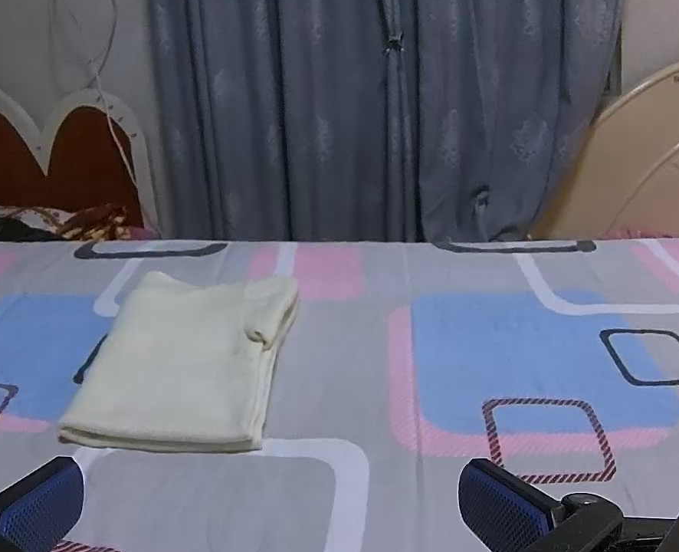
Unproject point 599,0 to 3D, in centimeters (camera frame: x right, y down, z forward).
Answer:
(73.7, -77.2, 134.4)

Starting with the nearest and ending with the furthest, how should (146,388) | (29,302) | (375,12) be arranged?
(146,388)
(29,302)
(375,12)

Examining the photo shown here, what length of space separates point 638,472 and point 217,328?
427 millimetres

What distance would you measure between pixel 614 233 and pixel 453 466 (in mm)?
1409

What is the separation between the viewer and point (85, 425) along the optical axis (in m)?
0.454

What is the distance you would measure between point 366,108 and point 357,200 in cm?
27.3

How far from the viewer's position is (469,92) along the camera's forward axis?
150.4cm

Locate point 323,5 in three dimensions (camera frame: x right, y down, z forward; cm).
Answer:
(-2.8, -76.2, 148.4)

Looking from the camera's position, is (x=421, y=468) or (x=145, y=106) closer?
(x=421, y=468)

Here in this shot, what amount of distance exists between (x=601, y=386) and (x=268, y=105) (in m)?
1.282

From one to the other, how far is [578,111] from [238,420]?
1.366 metres

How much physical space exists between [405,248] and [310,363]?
30.8 cm

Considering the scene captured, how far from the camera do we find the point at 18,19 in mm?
1540

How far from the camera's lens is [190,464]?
0.438 metres

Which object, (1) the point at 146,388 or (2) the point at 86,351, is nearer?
(1) the point at 146,388

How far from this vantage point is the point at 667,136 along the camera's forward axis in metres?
1.503

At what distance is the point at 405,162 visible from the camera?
1603 millimetres

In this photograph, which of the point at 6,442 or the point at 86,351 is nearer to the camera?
the point at 6,442

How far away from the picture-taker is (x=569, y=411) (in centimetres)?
48.6

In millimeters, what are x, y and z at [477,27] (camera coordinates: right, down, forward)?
(394, -687, 1451)

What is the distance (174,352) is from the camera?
1.795 ft

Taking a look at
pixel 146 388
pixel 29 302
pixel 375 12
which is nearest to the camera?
pixel 146 388

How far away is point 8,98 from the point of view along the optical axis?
1617 millimetres
